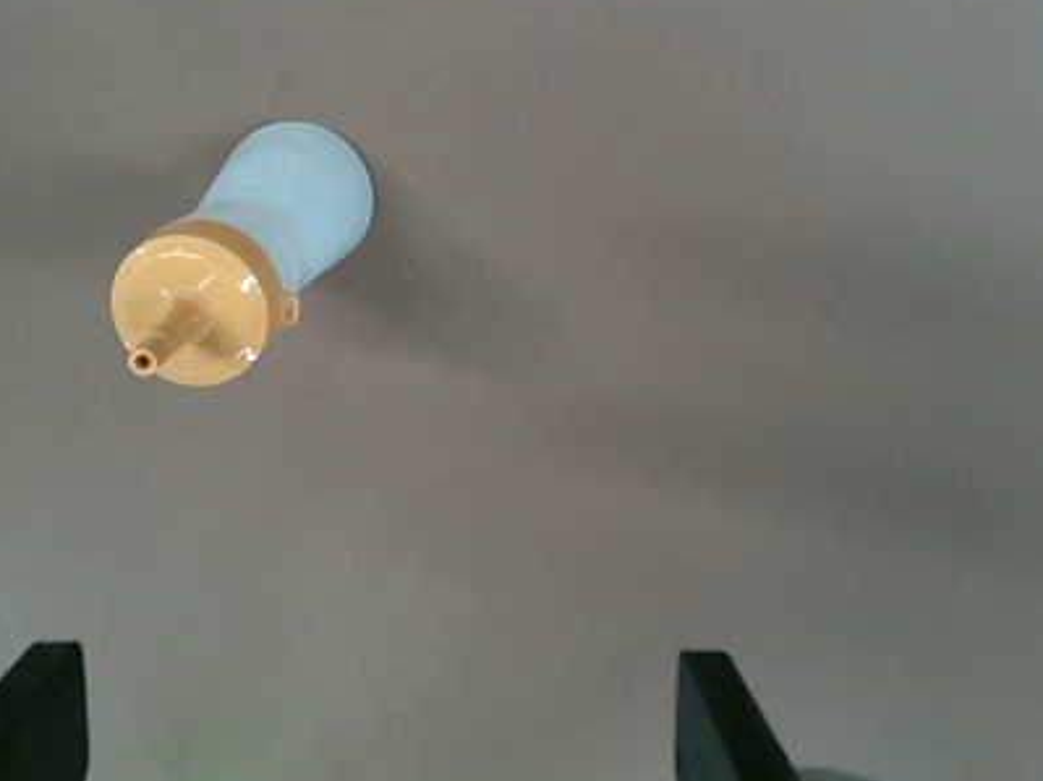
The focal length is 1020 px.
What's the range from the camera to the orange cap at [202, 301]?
It's 12.7 in away.
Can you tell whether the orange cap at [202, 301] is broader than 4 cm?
Yes
